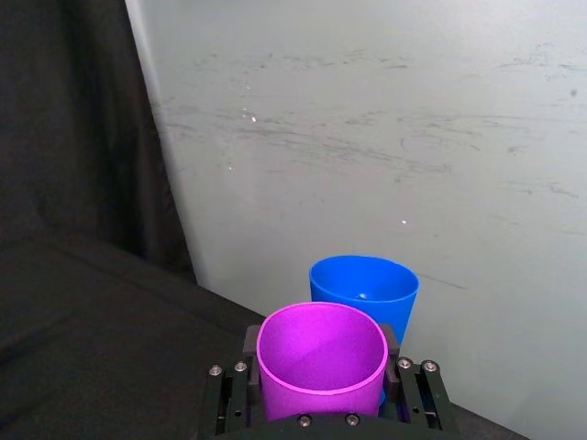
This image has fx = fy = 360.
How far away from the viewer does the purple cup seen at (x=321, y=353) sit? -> Close to 16.8 centimetres.
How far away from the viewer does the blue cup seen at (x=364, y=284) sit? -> Close to 25.0 centimetres.
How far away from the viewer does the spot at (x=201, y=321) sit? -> Close to 45.2 centimetres.
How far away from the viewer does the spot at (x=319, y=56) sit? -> Close to 57.5 centimetres.
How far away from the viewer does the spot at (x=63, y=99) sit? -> Close to 68.9 centimetres.
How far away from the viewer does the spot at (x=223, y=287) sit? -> Close to 101.2 centimetres.
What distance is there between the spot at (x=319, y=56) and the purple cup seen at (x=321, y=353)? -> My estimate is 52.2 centimetres.
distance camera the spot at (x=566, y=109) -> That's 41.1 centimetres.
